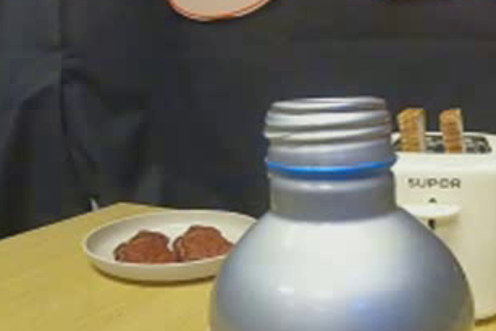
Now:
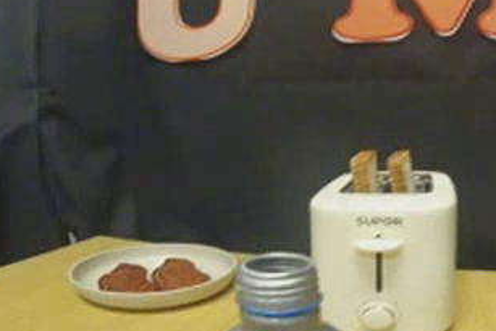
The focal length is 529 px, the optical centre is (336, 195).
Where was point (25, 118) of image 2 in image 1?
[46, 82]
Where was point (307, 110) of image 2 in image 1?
[347, 71]
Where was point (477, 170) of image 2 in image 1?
out of view
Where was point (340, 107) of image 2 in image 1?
[382, 66]
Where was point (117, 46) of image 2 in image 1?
[143, 5]
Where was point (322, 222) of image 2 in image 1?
hidden
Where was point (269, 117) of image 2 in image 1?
[305, 78]
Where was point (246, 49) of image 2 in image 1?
[280, 5]
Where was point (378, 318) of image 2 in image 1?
hidden
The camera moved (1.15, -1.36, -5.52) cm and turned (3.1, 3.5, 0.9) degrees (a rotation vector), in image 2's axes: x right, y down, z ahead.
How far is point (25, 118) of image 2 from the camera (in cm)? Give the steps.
In image 1: (46, 82)
Lens distortion: too large to triangulate
Depth ≈ 91.6 cm
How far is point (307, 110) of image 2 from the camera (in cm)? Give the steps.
In image 1: (347, 71)
Lens distortion: too large to triangulate
Depth ≈ 83.4 cm
